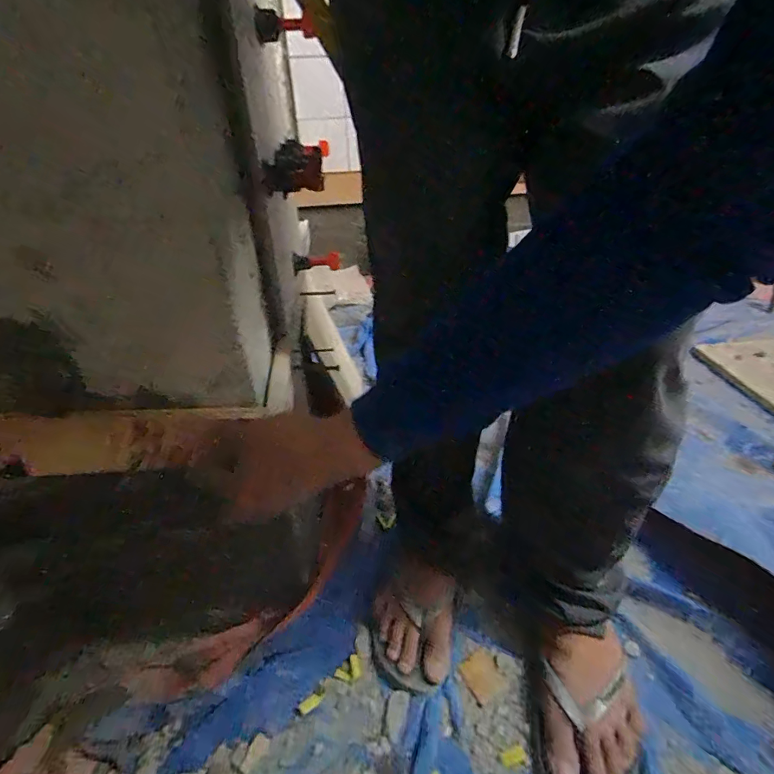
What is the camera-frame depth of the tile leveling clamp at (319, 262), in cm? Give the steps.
Opposite edges: (293, 264), (341, 260)
Actual size parallel to the image plane ≈ 6.3 cm
Size in pixels = √((341 − 293)² + (264 − 260)²) = 48 px
Focal length ≈ 420 px
Depth = focal length × actual size ÷ size in pixels = 420 × 6.3 ÷ 48 = 55.1 cm
